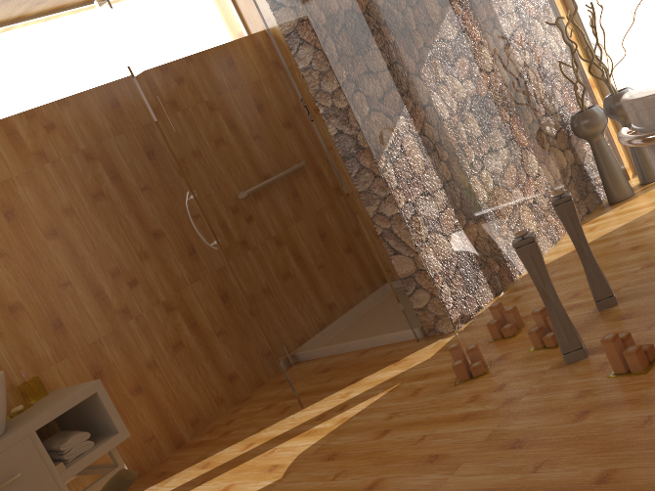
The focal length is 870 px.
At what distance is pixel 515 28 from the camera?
4.71 m

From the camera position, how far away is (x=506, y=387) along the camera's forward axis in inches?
117

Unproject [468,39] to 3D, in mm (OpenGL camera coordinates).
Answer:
(715, 1040, -4396)

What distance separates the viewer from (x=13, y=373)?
3776 mm

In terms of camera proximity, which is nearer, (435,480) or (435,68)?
(435,480)

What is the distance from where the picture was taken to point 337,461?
10.1ft

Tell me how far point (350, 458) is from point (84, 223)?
1872 millimetres

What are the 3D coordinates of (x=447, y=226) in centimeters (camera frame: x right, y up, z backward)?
(55, 9, -396)

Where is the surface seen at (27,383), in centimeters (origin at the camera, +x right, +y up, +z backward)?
(-127, -59, -371)

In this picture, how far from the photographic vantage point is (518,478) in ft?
7.63

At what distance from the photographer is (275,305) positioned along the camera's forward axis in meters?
4.80

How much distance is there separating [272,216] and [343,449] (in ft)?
6.66

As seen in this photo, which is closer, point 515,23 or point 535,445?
point 535,445

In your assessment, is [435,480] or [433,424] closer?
[435,480]

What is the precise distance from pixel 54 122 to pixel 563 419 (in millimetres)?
2803

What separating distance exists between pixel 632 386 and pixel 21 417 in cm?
236

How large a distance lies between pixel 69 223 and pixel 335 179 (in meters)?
1.78

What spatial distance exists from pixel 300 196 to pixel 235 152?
49 cm

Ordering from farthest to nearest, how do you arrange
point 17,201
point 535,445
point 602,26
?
point 602,26
point 17,201
point 535,445

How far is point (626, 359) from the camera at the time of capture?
262cm

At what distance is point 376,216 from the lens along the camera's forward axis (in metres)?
3.87

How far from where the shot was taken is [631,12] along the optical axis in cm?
495

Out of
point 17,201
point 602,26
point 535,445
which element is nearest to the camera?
point 535,445
